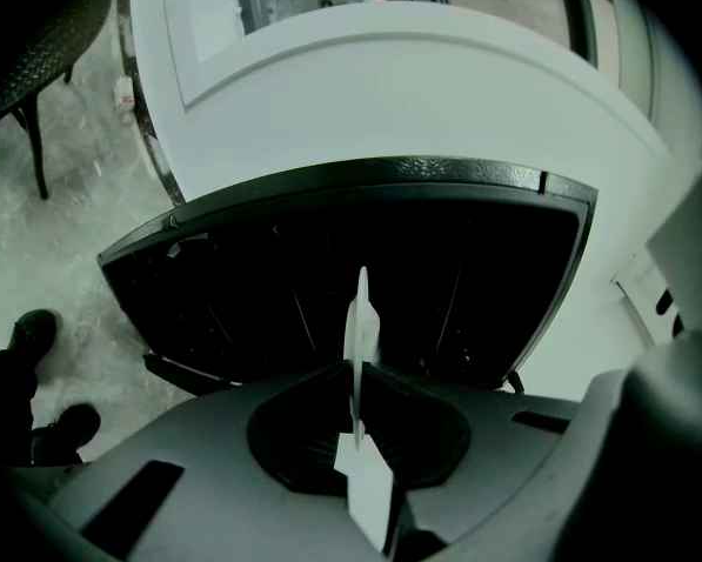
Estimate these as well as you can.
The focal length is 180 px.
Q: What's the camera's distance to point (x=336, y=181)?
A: Its depth is about 12.5 cm.
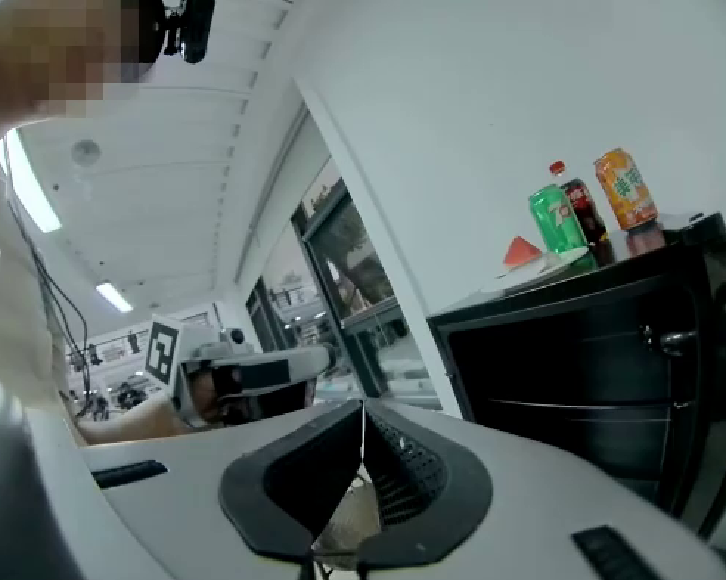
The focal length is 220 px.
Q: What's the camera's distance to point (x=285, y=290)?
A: Its depth is about 242.0 cm.
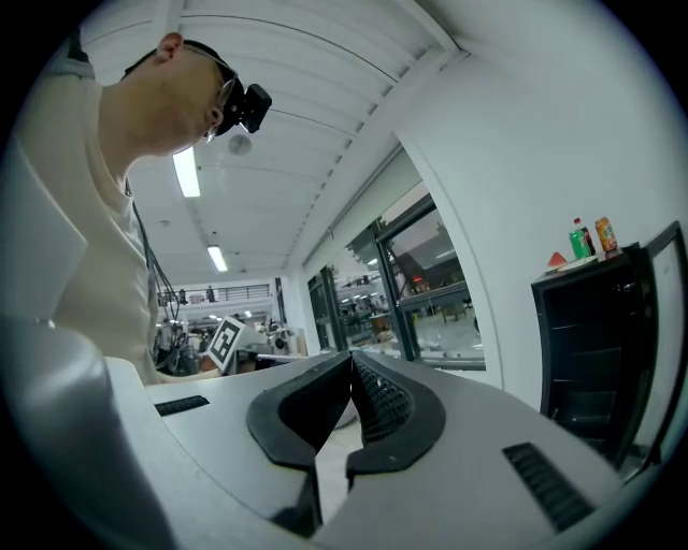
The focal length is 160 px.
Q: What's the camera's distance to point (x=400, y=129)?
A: Its depth is about 112.2 cm.
